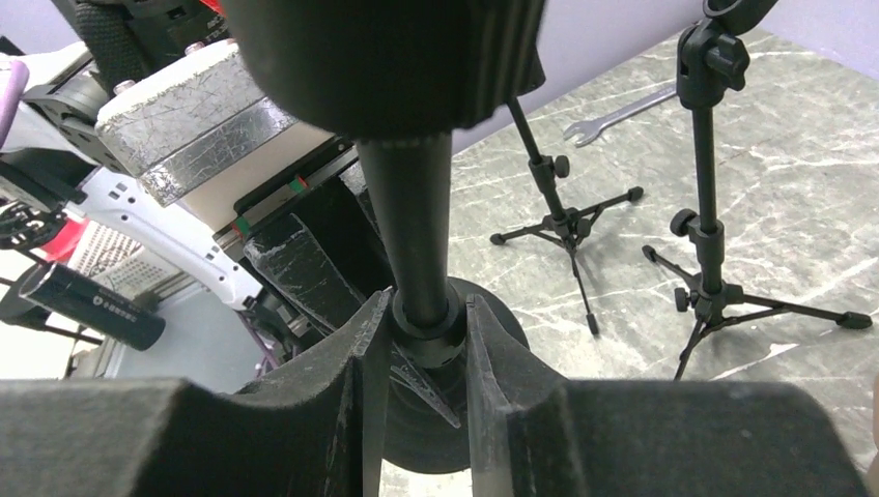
In this picture, the clip stand located at (712, 54) is left of the gripper or right? Reply in plain English. The answer is right.
gap between jaw tips and the round black disc located at (425, 445) in cm? A rough figure will do. Reply in plain English. It measures 12 centimetres.
How far does the TCP still need to travel forward to reach the level of the clip stand located at (712, 54) in cm? A rough figure will do. Reply in plain English. 12 centimetres or so.
